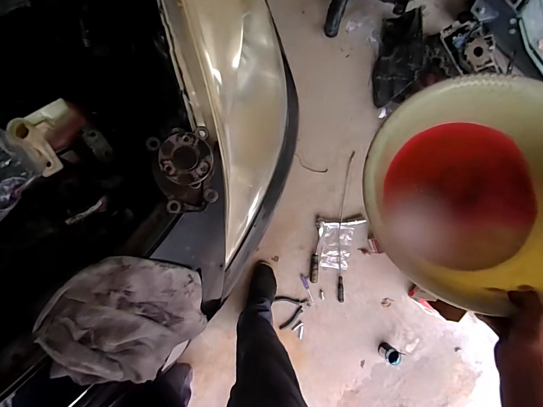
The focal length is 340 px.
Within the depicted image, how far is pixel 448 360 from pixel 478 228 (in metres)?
1.043

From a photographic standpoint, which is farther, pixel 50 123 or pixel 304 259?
pixel 304 259

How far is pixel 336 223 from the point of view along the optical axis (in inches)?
51.88

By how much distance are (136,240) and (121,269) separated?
41 mm

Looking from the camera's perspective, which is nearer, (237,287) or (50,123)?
(50,123)

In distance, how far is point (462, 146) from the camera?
1.978 feet

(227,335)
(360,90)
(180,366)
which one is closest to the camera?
(180,366)

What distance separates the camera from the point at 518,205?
0.593 m

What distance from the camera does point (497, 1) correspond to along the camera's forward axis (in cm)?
135.3

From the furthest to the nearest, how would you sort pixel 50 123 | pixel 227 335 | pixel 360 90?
1. pixel 360 90
2. pixel 227 335
3. pixel 50 123

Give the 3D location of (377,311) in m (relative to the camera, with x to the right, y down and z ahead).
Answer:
(0.419, 0.426, 1.334)

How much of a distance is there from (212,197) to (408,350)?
126.9 cm

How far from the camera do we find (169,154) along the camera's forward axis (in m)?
0.365

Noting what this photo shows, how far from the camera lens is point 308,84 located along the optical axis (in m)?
1.306

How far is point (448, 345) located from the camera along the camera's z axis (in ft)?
4.602

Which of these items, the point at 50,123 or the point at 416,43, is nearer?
the point at 50,123

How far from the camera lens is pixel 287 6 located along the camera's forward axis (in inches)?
50.96

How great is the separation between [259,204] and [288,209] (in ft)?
2.163

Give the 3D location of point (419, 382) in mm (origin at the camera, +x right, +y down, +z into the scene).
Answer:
(594, 716, 1351)

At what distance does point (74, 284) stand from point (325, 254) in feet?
3.320

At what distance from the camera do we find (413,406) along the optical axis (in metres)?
1.360

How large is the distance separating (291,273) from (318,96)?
27.34 inches

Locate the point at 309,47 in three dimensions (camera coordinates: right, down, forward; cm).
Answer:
(14.8, -60.4, 130.0)
